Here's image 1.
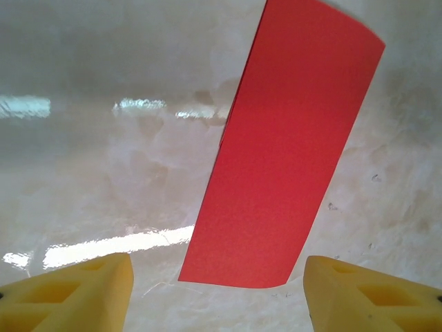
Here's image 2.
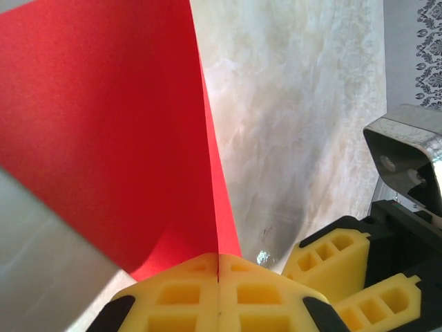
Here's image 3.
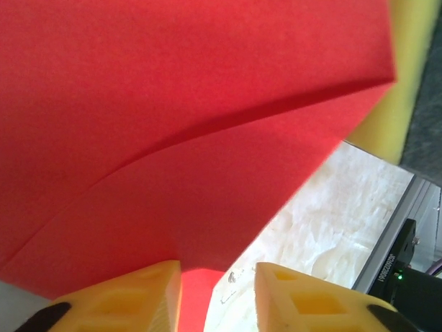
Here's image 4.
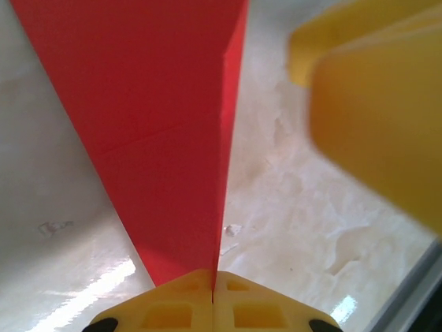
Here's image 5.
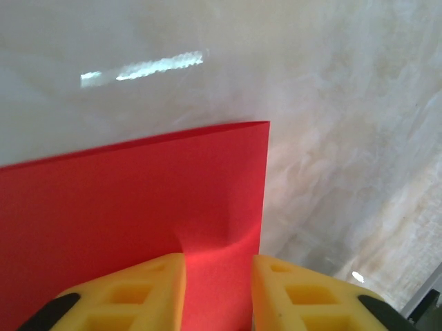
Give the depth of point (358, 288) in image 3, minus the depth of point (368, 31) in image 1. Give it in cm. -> 9.4 centimeters.
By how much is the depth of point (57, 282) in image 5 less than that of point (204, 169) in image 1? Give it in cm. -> 9.6 centimeters.
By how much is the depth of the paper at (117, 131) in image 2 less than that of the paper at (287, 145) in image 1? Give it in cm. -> 9.5 centimeters.
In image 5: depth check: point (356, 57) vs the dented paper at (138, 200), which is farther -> Point (356, 57).
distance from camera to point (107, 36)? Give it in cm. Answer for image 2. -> 8.6 centimeters.
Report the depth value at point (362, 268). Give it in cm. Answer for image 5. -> 20.7 centimeters.
